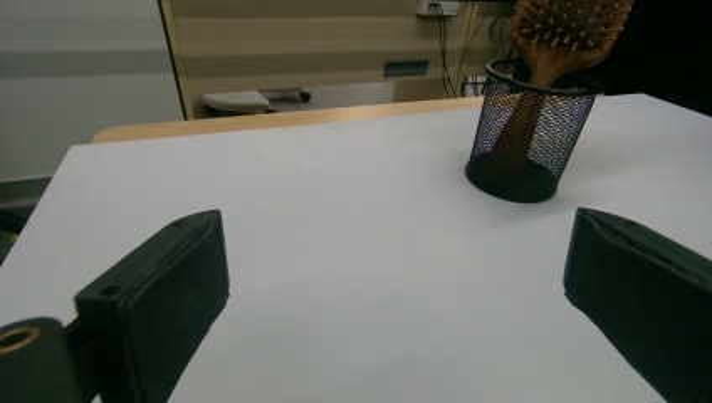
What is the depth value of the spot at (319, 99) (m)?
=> That's 2.148 m.
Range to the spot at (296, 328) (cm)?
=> Its depth is about 19.8 cm.
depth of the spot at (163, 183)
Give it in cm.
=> Estimated at 30.8 cm.
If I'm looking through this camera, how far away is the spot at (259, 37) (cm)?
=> Looks like 129.7 cm.
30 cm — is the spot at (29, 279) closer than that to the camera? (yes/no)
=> yes
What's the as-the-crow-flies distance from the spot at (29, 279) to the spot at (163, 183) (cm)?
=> Roughly 11.5 cm in a straight line.
